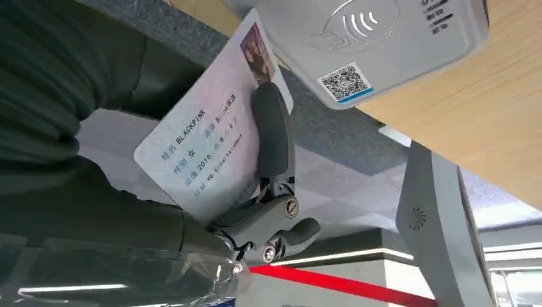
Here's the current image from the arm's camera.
camera depth of the pale grey card reader at (371,38) (cm) ... 13
which farther the spot at (407,204) or the spot at (381,213) ... spot at (381,213)
camera range to the spot at (376,164) (cm) ... 181
the spot at (464,28) distance from viewpoint (cm) ... 12
depth order the spot at (422,201) vs the spot at (521,251) - farther ... spot at (521,251)
distance from camera to the spot at (354,220) (cm) ... 290
